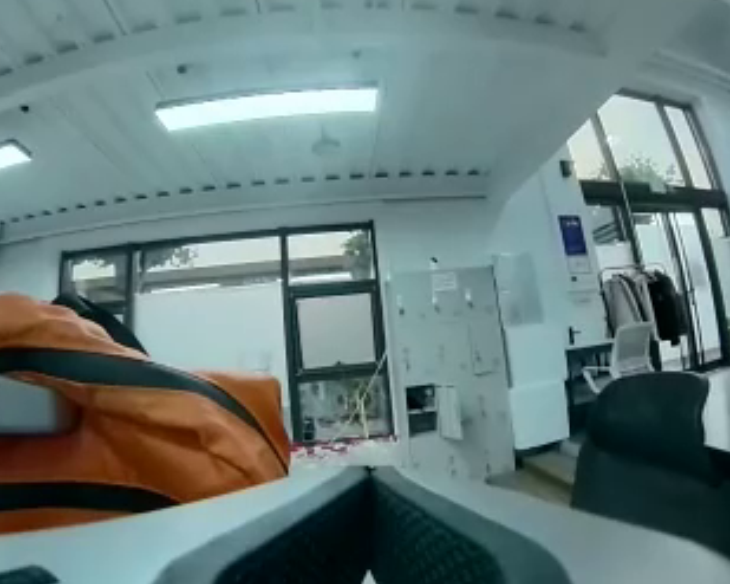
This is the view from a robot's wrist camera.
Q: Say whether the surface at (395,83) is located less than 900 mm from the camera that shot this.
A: No.
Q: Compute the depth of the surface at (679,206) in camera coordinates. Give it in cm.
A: 416.8 cm.
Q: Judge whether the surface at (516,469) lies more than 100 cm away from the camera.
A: Yes.
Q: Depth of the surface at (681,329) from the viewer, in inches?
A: 127.5 in.
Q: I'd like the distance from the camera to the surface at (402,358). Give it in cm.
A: 285.6 cm.
